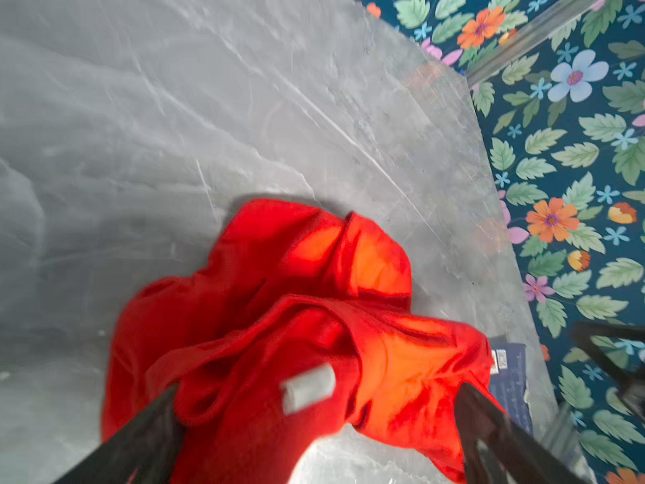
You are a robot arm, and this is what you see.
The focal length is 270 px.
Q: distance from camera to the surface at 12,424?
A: 0.131 meters.
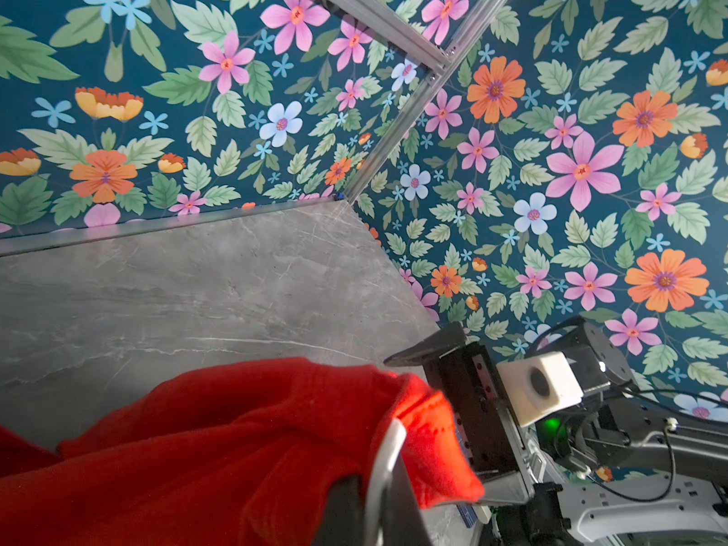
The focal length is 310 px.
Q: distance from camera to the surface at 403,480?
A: 0.074 meters.
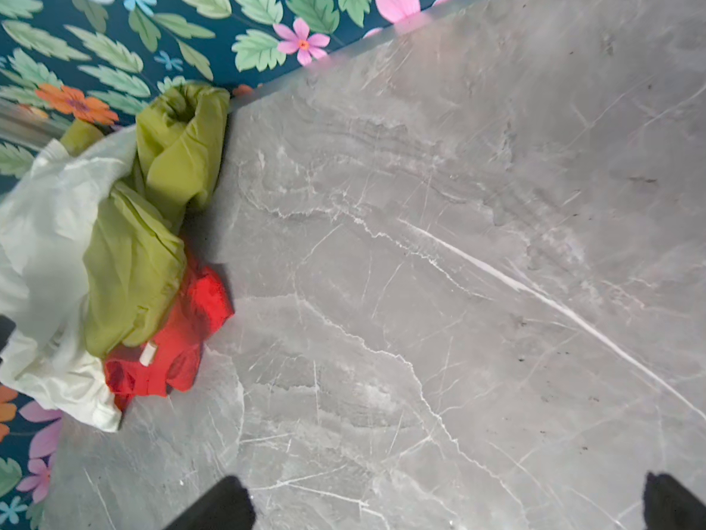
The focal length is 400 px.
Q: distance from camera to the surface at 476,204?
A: 0.292 meters.
